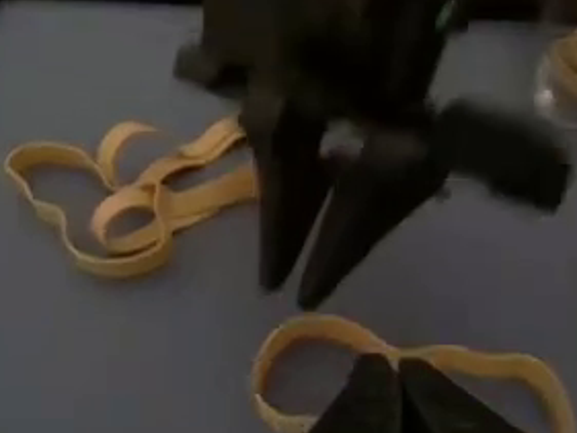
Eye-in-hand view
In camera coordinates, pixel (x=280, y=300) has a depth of 0.353 m.
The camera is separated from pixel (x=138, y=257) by 0.368 m.
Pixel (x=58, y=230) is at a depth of 0.411 m.
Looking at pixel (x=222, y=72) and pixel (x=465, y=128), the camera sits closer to pixel (x=465, y=128).
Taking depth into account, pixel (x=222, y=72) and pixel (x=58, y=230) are 0.165 m apart.
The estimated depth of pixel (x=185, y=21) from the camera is 0.601 m.
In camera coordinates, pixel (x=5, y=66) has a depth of 0.571 m.
